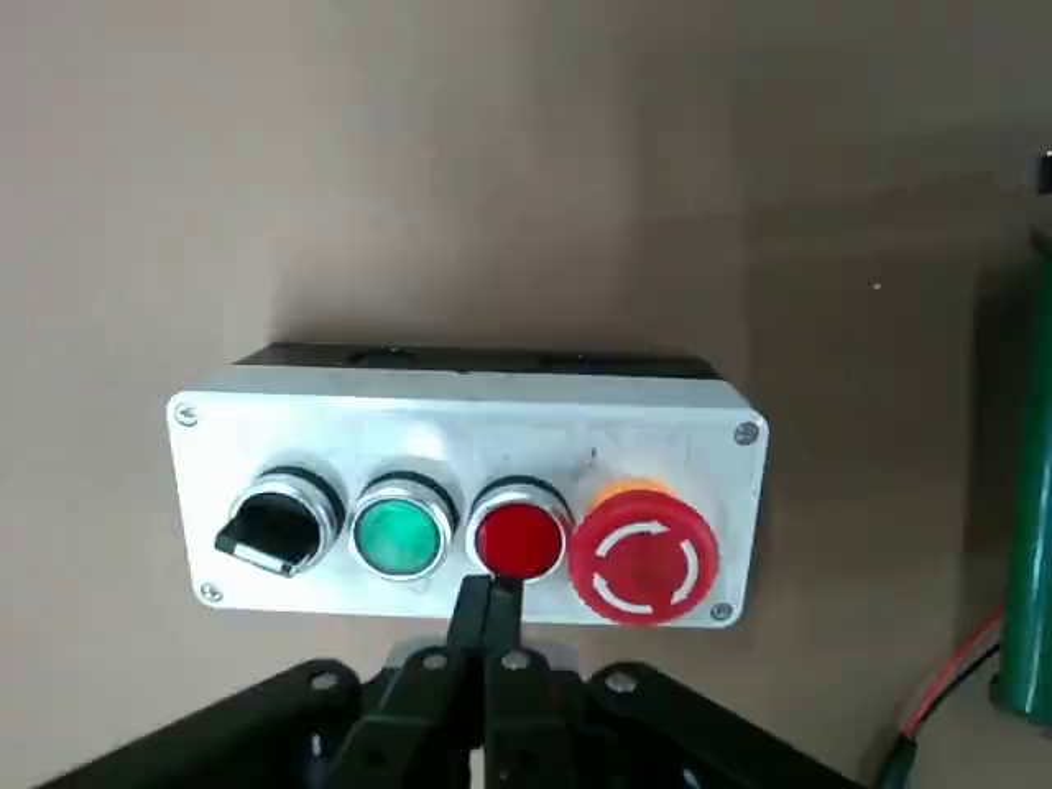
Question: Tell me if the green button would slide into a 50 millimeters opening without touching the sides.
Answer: Yep.

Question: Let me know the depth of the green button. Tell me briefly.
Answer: That's 175 millimeters.

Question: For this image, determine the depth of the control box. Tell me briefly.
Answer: Depth: 182 millimeters.

